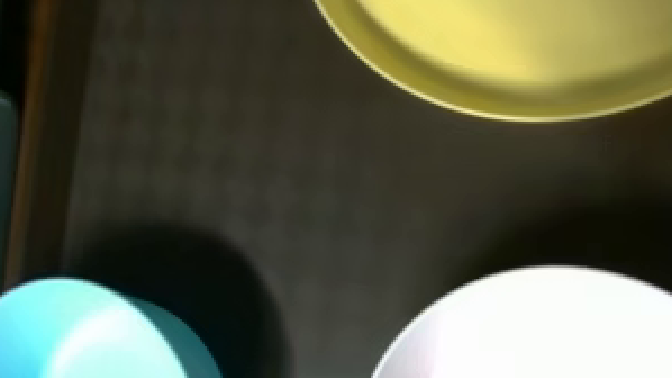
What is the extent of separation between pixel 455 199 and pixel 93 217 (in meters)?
0.156

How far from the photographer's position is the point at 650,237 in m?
0.246

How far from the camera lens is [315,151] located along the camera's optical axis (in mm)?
285

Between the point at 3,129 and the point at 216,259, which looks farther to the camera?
the point at 3,129

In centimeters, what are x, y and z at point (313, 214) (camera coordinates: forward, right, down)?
(28.2, -0.9, 1.0)

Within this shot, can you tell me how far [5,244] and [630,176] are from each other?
265 mm

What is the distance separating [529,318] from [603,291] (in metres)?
0.030

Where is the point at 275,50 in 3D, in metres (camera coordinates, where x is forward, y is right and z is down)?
(0.293, -0.024, -0.054)

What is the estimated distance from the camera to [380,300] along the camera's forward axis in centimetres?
27.1

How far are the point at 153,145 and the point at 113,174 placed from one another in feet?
0.077

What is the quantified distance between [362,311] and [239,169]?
7.6 cm

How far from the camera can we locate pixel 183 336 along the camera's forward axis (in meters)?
0.268

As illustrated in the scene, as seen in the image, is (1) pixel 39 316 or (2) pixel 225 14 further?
(2) pixel 225 14

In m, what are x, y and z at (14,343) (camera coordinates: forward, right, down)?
(0.284, -0.130, 0.062)

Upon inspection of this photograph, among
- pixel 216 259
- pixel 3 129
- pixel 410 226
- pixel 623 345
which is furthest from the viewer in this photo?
pixel 3 129

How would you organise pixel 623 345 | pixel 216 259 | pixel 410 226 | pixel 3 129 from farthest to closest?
pixel 3 129 → pixel 216 259 → pixel 410 226 → pixel 623 345

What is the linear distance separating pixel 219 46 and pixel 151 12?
37 mm

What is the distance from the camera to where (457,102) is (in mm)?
259

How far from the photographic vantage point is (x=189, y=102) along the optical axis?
0.304 m

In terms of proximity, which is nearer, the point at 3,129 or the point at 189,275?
the point at 189,275

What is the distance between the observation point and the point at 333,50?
0.938 ft

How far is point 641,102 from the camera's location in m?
0.235

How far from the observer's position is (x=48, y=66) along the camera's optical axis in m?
0.327
